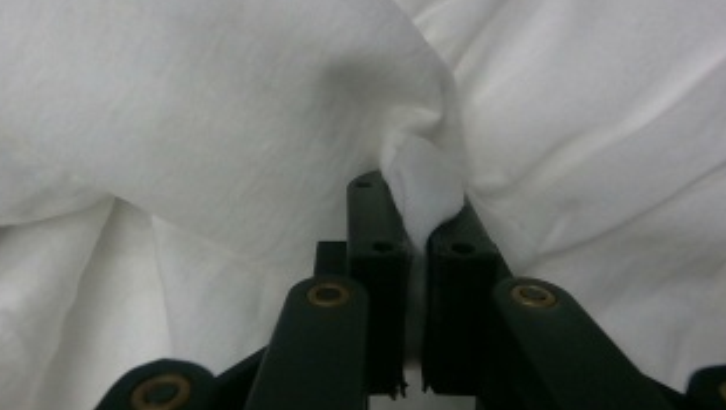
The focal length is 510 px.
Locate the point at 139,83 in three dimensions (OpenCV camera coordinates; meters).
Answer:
(-0.048, -0.026, 0.107)

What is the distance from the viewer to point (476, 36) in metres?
0.137

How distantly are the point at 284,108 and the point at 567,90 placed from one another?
0.070m

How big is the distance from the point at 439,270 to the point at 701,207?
71mm

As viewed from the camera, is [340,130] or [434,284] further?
[340,130]

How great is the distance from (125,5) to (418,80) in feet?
0.214

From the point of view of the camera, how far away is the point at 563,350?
0.062 metres

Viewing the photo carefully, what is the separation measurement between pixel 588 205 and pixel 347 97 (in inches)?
2.35

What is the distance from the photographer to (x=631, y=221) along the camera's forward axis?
0.114 meters

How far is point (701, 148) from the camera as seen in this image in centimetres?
11.5

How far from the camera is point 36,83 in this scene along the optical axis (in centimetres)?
10.9

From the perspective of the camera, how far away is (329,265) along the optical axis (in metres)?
0.087

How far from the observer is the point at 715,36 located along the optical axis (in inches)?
5.26

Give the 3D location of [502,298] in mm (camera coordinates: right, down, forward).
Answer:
(19, 13, 71)

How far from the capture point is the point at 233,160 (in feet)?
0.369

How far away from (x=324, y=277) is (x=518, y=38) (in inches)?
3.69

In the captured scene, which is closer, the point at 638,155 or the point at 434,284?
the point at 434,284

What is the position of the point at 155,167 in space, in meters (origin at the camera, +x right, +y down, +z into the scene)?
(-0.046, -0.008, 0.111)

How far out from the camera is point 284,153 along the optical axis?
0.114m

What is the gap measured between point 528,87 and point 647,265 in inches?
1.95
